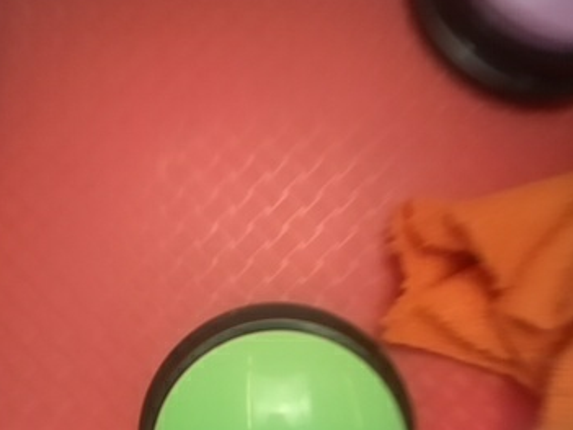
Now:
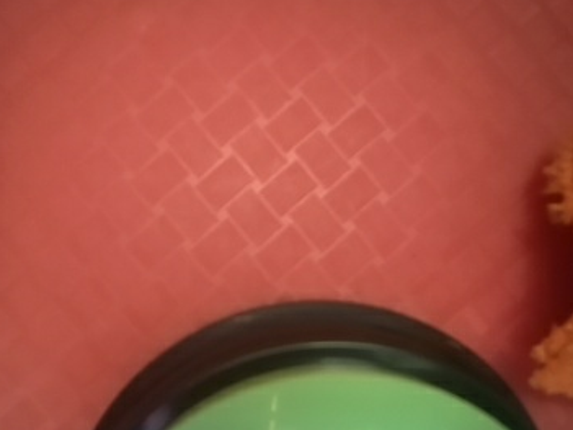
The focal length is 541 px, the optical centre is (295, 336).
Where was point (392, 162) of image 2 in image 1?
[306, 225]
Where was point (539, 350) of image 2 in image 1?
[385, 320]
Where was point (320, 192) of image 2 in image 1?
[268, 244]
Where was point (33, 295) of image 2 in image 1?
[114, 311]
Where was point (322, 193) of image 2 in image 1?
[269, 245]
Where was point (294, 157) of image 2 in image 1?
[252, 227]
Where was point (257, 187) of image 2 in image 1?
[233, 244]
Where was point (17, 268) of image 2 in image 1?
[104, 297]
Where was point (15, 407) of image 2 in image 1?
[106, 374]
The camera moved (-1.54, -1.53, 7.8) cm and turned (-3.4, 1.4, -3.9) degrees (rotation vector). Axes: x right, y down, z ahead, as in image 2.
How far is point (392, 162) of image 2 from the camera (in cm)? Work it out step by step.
Match in image 1: (306, 225)
Lens distortion: small
With the camera's turn undone = (306, 225) rotated by (3.4, -1.4, 3.9) degrees = (302, 192)
Parallax in x = 302 - 392 = -90 px
Pixels from centre = 302 - 295 = 7 px
Depth = (focal length × move right - pixels from centre × move ahead) / parallax = (541 × (-1.54) - 7 × 7.8) / (-90) = (-833.14 - 54.6) / (-90) = -887.74 / (-90) = 9.9 cm
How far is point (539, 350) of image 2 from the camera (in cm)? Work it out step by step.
Match in image 1: (385, 320)
Lens distortion: small
With the camera's turn undone = (385, 320) rotated by (3.4, -1.4, 3.9) degrees = (374, 294)
Parallax in x = 374 - 539 = -165 px
Pixels from centre = 374 - 295 = 79 px
Depth = (focal length × move right - pixels from centre × move ahead) / parallax = (541 × (-1.54) - 79 × 7.8) / (-165) = (-833.14 - 616.2) / (-165) = -1449.34 / (-165) = 8.8 cm
